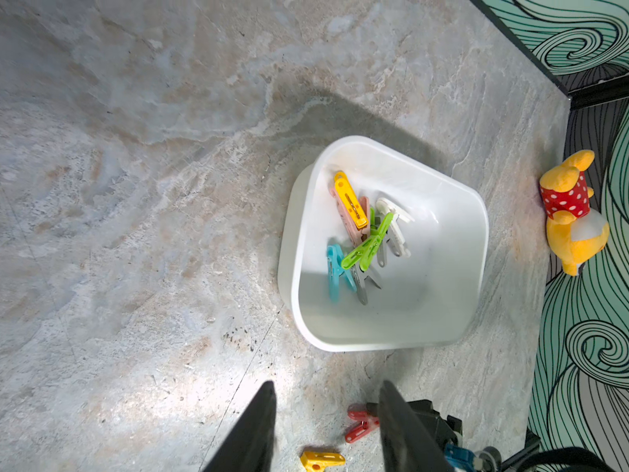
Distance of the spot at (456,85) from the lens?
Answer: 366mm.
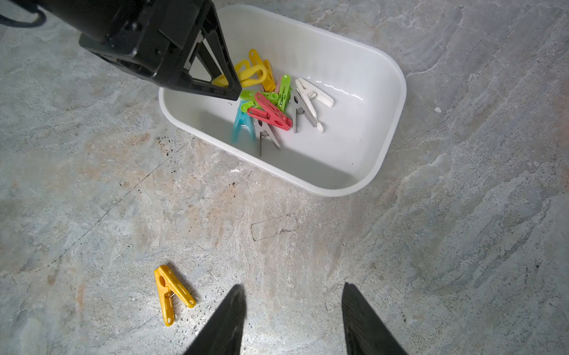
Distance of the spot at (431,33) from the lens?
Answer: 310mm.
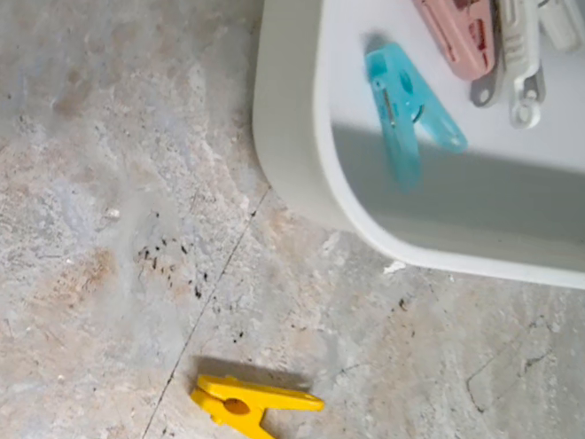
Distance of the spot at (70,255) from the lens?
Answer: 213mm.
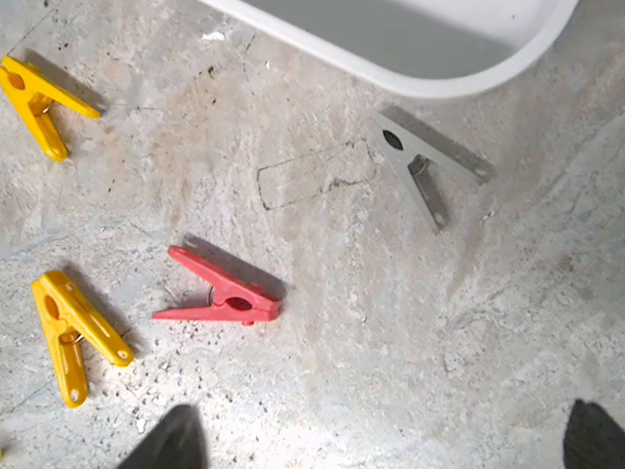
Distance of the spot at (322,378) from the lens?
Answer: 238mm.
